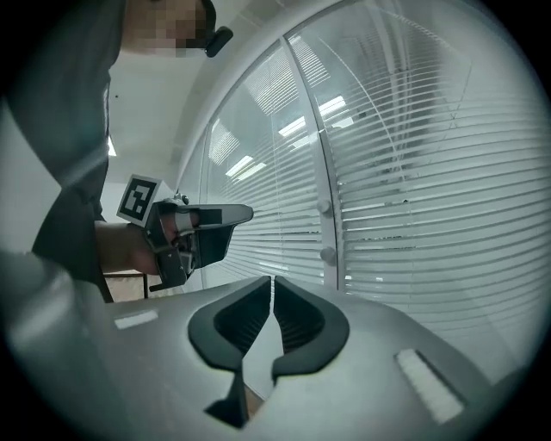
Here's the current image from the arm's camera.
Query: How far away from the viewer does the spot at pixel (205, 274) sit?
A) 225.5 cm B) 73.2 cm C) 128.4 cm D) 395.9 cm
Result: B)
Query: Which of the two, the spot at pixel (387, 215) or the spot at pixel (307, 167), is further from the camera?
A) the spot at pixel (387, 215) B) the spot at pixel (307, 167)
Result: B)
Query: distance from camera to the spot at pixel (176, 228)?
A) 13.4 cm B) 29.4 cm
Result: A)
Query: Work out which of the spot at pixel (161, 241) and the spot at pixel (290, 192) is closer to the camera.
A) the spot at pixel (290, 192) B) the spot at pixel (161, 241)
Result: B)
